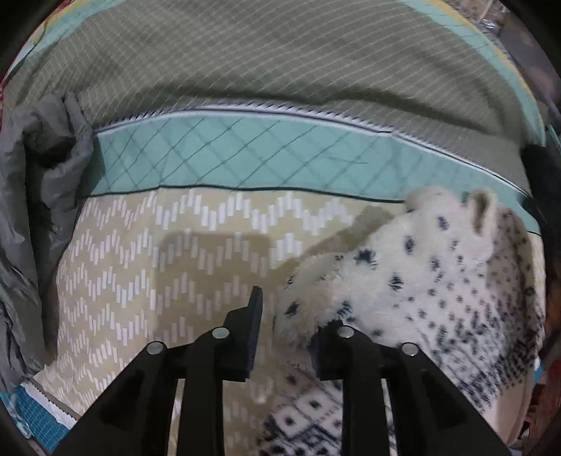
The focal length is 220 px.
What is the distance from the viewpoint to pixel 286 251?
0.592 ft

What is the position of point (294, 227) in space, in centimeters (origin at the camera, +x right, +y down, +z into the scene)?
(1.2, -0.8, 18.7)

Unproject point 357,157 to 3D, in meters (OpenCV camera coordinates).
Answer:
(0.082, -0.085, 0.211)

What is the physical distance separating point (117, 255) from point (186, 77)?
0.646ft

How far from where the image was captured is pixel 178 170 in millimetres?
190

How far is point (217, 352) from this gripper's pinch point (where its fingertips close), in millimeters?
66

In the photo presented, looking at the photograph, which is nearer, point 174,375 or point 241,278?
point 174,375

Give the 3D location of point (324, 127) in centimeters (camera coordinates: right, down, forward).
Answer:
(4.8, -11.9, 21.1)

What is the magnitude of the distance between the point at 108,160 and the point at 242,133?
6.57 inches

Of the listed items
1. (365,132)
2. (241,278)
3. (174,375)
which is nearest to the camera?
(174,375)

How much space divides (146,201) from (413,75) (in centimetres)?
34.8

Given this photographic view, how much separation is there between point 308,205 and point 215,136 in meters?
0.117

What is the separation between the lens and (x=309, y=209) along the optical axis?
0.192 m

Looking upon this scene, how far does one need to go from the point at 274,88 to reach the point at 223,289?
202mm

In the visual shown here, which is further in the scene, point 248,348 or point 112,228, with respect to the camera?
point 112,228

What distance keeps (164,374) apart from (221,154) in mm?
190

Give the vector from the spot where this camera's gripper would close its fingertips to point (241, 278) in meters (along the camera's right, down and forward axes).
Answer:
(-0.031, -0.001, 0.043)

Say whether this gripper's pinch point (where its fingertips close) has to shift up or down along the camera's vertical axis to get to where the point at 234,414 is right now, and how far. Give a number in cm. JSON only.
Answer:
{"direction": "down", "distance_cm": 12.5}

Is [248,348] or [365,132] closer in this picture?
[248,348]

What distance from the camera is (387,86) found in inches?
7.44

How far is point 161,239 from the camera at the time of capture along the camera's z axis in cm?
17.5

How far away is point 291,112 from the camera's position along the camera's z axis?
0.672ft

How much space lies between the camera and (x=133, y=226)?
0.578 ft

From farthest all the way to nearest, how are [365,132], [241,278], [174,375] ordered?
[365,132] > [241,278] > [174,375]

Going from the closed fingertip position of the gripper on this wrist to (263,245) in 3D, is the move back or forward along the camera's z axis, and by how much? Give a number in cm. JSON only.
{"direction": "forward", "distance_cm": 5.0}

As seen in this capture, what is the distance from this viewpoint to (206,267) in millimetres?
173

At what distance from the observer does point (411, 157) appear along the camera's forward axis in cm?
22.0
